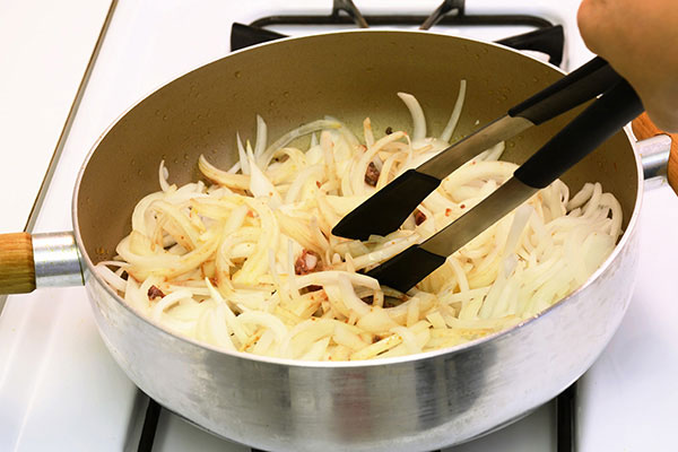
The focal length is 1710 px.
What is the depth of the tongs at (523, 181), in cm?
84.1
